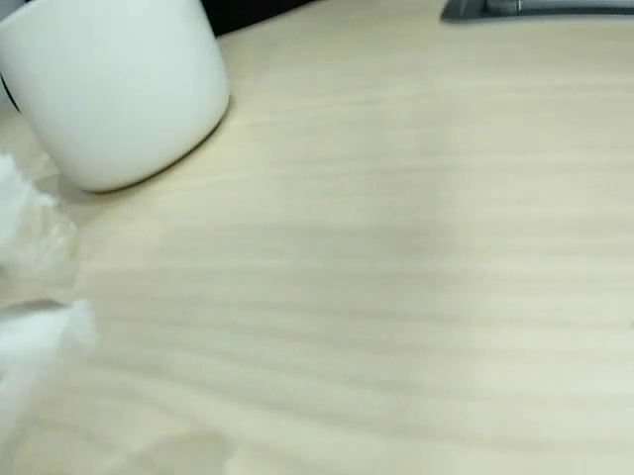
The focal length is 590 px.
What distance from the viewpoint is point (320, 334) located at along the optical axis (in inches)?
4.63

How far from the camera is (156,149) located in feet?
0.62

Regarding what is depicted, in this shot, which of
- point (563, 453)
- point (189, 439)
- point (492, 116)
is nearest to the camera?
point (563, 453)

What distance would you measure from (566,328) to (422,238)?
0.04 meters

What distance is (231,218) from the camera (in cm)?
16.2

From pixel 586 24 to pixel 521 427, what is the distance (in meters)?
0.17

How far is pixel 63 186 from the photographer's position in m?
0.23

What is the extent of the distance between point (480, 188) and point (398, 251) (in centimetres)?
2.7

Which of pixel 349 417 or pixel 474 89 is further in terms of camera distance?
pixel 474 89

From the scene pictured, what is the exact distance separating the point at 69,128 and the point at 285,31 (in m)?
0.15

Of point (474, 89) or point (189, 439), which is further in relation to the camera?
point (474, 89)

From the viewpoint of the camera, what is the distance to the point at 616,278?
102 millimetres

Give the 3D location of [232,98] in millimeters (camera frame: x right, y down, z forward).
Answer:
(-46, -63, 233)

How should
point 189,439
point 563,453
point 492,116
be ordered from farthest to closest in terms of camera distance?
point 492,116, point 189,439, point 563,453

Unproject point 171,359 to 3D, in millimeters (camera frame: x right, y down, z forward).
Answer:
(-39, 24, 126)

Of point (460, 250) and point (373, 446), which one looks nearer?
point (373, 446)

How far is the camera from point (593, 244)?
11.1 centimetres

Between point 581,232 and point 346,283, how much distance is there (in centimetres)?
5.2

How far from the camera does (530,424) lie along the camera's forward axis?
0.09 meters

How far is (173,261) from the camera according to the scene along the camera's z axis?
15.5cm

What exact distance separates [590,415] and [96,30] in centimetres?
16.3

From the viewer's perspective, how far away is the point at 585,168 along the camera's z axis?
0.13m

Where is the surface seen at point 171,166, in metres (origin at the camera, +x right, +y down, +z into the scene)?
(-0.062, -0.030, 0.202)
